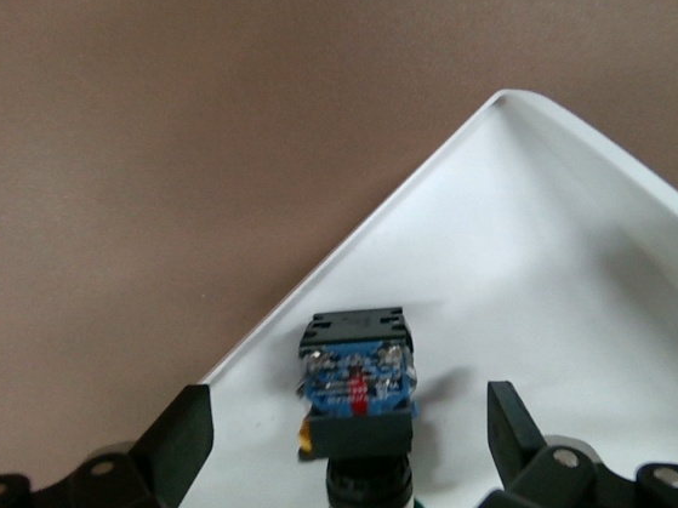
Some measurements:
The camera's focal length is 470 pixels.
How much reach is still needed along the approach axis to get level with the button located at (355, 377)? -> 1.9 centimeters
